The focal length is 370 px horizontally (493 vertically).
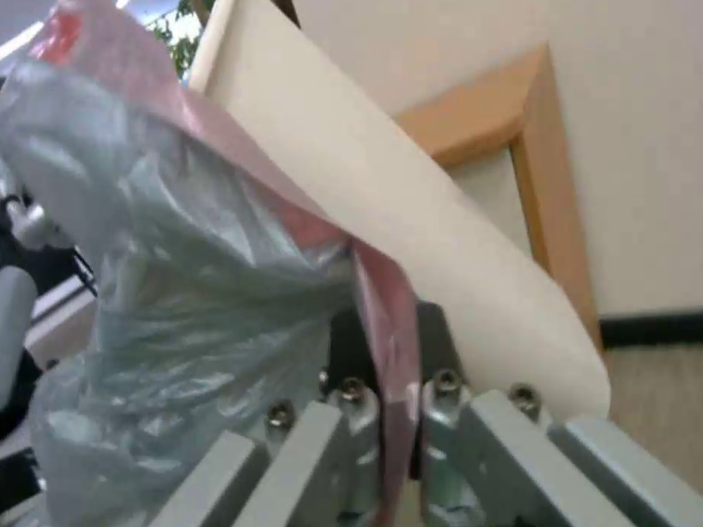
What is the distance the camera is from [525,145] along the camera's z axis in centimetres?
34.5

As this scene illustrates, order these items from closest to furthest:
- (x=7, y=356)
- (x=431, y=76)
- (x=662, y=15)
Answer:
1. (x=662, y=15)
2. (x=431, y=76)
3. (x=7, y=356)

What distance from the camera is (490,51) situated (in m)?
0.624

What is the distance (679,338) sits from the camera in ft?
2.134

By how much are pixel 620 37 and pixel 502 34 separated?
0.168 metres

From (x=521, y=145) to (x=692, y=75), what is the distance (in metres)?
0.396

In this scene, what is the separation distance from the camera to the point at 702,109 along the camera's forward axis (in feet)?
1.745

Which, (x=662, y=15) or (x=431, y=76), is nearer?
(x=662, y=15)

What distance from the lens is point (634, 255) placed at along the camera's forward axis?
2.122 feet

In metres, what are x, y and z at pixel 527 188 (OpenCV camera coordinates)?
(0.172, -0.055, 0.357)

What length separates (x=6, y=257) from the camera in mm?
1247

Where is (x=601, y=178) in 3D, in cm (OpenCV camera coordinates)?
(42.9, -11.0, 62.2)

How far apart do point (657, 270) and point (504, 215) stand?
1.554 ft

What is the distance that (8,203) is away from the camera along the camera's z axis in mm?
1112

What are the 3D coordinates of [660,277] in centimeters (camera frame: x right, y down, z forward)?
(55.0, 1.9, 64.2)

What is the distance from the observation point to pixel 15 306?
44.86 inches

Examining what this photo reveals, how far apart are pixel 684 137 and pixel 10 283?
1.715 metres

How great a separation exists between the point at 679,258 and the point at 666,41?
0.275m

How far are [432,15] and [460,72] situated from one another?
0.090 meters

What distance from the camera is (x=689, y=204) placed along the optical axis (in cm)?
58.2

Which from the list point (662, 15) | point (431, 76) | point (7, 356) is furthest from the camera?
point (7, 356)

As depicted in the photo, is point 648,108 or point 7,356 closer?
point 648,108
